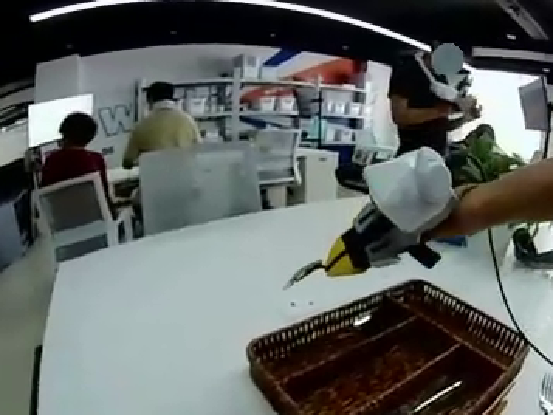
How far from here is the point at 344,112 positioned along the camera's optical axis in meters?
5.77

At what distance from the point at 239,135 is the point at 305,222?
14.674ft

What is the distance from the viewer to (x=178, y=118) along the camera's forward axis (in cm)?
223.6

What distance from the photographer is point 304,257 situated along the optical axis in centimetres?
76.7

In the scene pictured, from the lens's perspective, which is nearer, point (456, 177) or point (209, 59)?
point (456, 177)

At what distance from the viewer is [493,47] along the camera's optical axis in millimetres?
4098

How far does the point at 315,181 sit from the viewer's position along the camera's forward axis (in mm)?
3233

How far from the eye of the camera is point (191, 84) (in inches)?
196.75

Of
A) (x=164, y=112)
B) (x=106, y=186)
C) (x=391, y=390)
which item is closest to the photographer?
(x=391, y=390)

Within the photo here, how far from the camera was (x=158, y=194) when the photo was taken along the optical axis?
1159 mm

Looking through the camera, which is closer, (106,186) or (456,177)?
(456,177)

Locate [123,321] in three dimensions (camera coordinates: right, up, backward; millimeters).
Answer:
(-291, -188, -532)

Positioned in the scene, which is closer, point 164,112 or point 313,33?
point 164,112

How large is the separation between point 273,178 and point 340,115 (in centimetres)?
316.8

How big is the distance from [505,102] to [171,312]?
595.9cm

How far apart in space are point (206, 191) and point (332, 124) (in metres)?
4.84

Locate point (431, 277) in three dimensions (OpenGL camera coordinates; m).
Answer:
(0.342, -0.148, -0.652)

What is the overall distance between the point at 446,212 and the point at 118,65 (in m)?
5.64

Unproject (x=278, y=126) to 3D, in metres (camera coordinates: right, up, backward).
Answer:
(-0.011, 1.406, -5.524)

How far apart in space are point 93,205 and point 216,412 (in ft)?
5.67

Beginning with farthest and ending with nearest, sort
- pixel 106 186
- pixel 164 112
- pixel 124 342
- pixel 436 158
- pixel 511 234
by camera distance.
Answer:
pixel 164 112 > pixel 106 186 > pixel 511 234 > pixel 124 342 > pixel 436 158

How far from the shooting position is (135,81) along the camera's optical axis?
4727 mm

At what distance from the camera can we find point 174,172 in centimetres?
118.1
